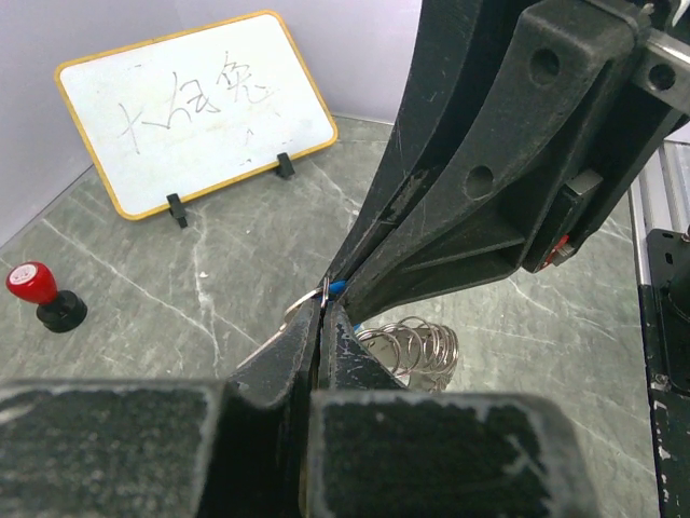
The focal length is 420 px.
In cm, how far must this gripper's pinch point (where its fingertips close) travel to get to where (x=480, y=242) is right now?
5.4

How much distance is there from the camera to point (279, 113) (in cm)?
56.5

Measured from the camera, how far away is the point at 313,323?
11.9cm

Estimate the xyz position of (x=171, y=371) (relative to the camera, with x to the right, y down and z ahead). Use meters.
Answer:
(-0.164, 0.105, 0.400)

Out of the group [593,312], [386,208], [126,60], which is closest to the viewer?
[386,208]

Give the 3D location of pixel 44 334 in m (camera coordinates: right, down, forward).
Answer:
(-0.309, 0.075, 0.432)

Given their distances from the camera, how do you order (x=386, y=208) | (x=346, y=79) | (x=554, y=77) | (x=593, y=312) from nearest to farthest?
(x=554, y=77) < (x=386, y=208) < (x=593, y=312) < (x=346, y=79)

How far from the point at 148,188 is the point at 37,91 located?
202 mm

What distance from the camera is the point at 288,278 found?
0.47 m

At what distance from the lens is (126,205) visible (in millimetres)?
497

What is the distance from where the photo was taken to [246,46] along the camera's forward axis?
0.57 metres

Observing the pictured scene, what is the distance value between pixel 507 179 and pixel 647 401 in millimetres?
363

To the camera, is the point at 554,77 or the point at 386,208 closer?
the point at 554,77

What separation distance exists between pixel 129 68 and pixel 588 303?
0.60 meters

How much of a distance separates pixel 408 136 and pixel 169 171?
0.45 meters

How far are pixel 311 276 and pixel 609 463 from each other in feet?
1.04

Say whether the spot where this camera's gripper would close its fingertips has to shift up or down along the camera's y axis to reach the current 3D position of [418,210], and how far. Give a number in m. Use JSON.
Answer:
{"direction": "up", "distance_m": 0.035}

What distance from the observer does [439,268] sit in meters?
0.17

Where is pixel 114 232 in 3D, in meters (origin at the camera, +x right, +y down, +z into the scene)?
(-0.285, -0.036, 0.521)

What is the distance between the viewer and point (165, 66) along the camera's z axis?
0.53m

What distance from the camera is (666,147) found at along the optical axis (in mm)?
581

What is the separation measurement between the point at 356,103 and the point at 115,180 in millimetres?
392

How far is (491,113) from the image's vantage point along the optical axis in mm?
110

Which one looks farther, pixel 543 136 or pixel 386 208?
pixel 386 208

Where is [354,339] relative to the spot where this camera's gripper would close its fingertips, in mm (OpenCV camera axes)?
(1, 1, -42)

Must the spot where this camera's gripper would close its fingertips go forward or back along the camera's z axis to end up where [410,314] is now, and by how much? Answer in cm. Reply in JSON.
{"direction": "forward", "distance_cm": 28.0}

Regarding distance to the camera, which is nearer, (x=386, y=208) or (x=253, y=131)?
(x=386, y=208)
